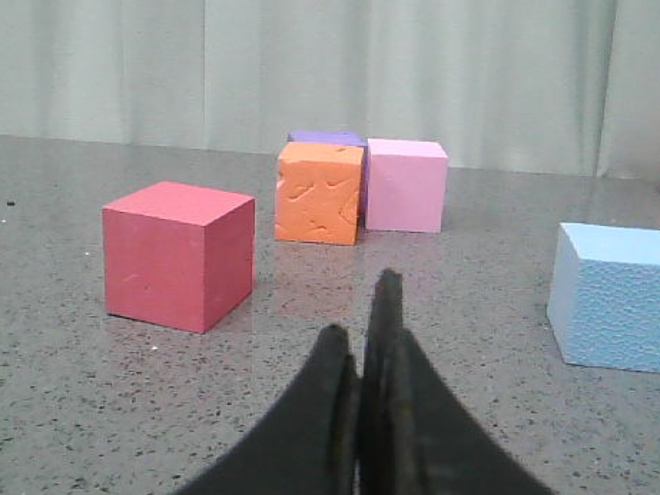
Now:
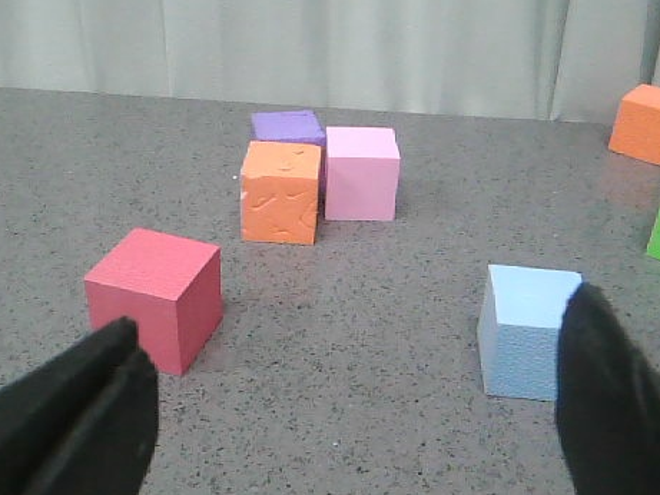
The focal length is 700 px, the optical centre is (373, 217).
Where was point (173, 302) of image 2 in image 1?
[202, 229]
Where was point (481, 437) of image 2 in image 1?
[567, 398]
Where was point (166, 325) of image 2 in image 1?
[191, 261]
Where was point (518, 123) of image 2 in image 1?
[564, 176]
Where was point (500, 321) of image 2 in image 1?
[582, 257]
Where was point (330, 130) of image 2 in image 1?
[372, 141]
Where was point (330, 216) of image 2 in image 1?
[370, 226]
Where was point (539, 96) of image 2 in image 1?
[584, 150]
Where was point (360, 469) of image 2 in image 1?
hidden
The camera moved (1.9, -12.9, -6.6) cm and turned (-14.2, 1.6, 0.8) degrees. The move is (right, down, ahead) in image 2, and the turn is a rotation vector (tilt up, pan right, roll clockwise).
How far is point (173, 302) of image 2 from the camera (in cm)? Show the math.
In image 1: (202, 229)
Lens distortion: small
With the camera's turn undone = (202, 229) rotated by (14.2, -1.6, -0.8) degrees = (175, 55)
Disparity in y = 55 - 302 = -247 px
Pixels from centre = 55 - 217 = -162 px
Depth = (focal length · move down - pixels from centre · move ahead) / disparity = (700 · (-12.9) - (-162) · (-6.6)) / (-247) = (-9030 - 1069.2) / (-247) = -10099.2 / (-247) = 40.9 cm
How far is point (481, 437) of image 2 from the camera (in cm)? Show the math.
In image 1: (567, 398)
Lens distortion: small
With the camera's turn undone = (567, 398) rotated by (14.2, -1.6, -0.8) degrees = (542, 218)
Disparity in y = 218 - 437 = -219 px
Pixels from centre = 218 - 217 = 1 px
Depth = (focal length · move down - pixels from centre · move ahead) / disparity = (700 · (-12.9) - 1 · (-6.6)) / (-219) = (-9030 - (-6.6)) / (-219) = -9023.4 / (-219) = 41.2 cm
